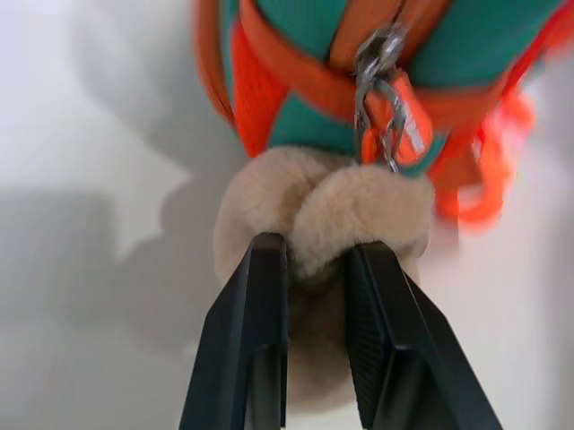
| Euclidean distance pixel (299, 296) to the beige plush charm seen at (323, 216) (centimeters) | 2.0 |
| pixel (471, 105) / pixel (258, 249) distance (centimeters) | 5.7 |
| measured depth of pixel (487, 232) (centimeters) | 16.5 |
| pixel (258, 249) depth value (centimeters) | 7.5 |
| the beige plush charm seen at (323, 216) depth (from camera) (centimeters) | 7.7 |
